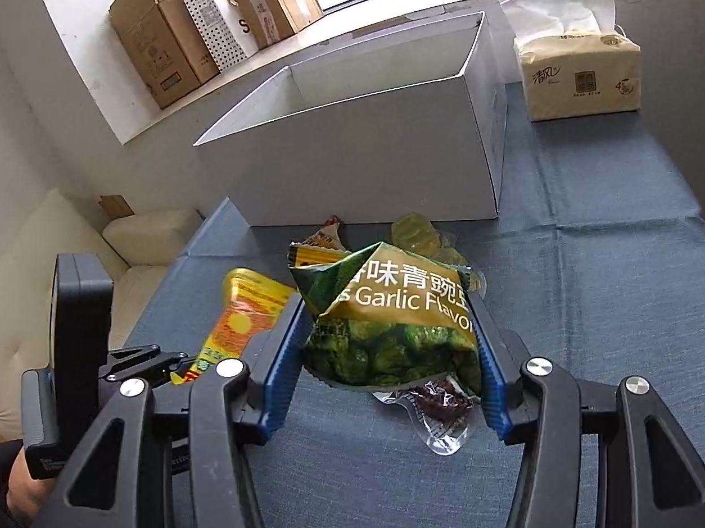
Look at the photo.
Compared with 20 millimeters, is the green pea bag @ (x=392, y=324) narrower? True or false?
False
The green pea bag @ (x=392, y=324) remains still. In the picture, must the white box @ (x=386, y=126) travel down or up to get to it?
Down
Is the green pea bag @ (x=392, y=324) farther from or closer to the camera than the white box @ (x=386, y=126)? State which.
Closer
